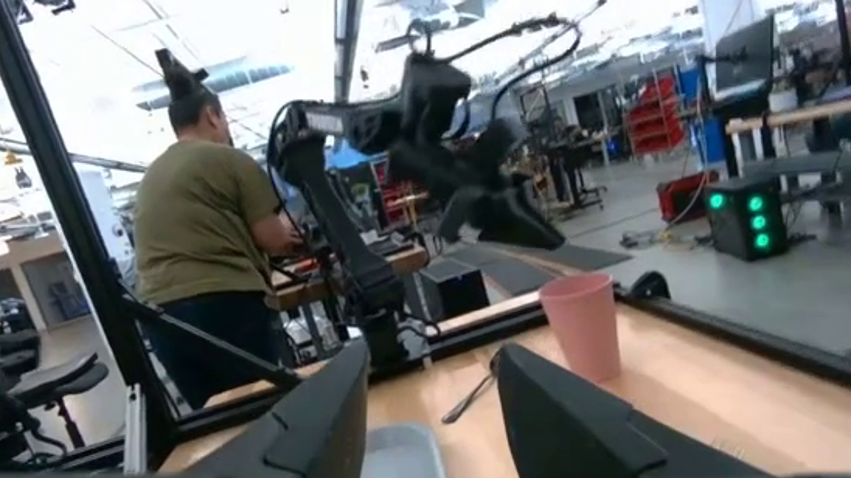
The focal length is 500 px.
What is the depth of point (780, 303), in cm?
255.5
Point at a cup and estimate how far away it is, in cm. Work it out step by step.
Location: (576, 295)
Endpoints: (553, 332), (615, 325)
Apparent span = √((615 − 553)² + (332 − 325)²) = 62 px
Actual span ≈ 6.7 cm
Distance from the camera = focal length × actual span / apparent span = 500 × 6.7 / 62 = 54.0 cm
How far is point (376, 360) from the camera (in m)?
0.775
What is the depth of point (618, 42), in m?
5.185
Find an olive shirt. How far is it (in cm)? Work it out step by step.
Location: (207, 196)
Endpoints: (134, 221), (258, 221)
Apparent span = 258 − 134 = 124 px
Actual span ≈ 33.7 cm
Distance from the camera = focal length × actual span / apparent span = 500 × 33.7 / 124 = 135.9 cm
